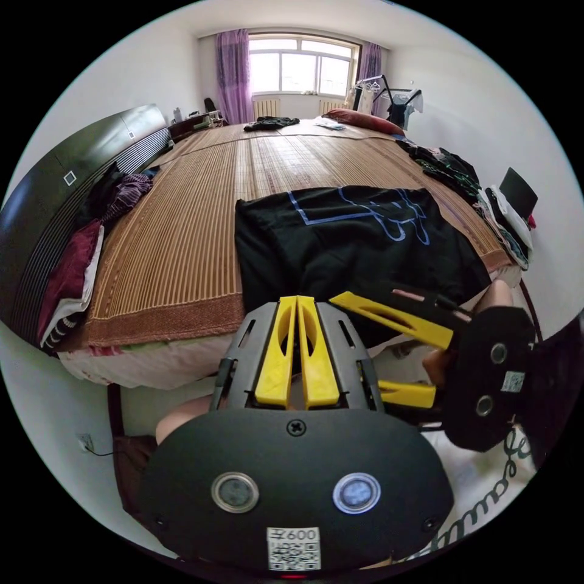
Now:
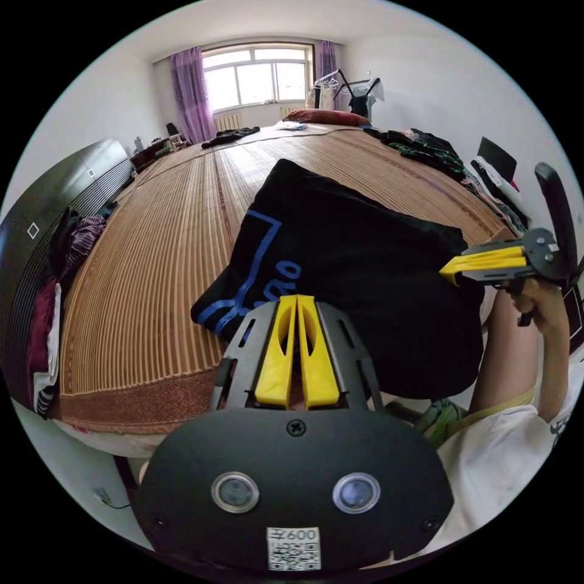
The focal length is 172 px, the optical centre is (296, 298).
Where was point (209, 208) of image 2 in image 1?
[261, 189]
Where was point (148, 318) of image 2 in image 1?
[213, 257]
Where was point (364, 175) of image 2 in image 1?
[386, 185]
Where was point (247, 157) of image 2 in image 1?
[290, 150]
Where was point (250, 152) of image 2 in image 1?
[292, 145]
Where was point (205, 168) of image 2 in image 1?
[251, 152]
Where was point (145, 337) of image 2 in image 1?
[210, 269]
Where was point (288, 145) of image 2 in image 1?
[326, 144]
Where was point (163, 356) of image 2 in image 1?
[227, 282]
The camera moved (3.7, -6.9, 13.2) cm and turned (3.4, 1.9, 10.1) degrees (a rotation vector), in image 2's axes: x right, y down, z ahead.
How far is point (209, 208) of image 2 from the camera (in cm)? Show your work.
Same point in image 1: (261, 189)
Lens distortion: too large to triangulate
Depth by eye ≈ 38.5 cm
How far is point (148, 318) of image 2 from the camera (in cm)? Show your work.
Same point in image 1: (213, 257)
Lens distortion: too large to triangulate
Depth by eye ≈ 22.4 cm
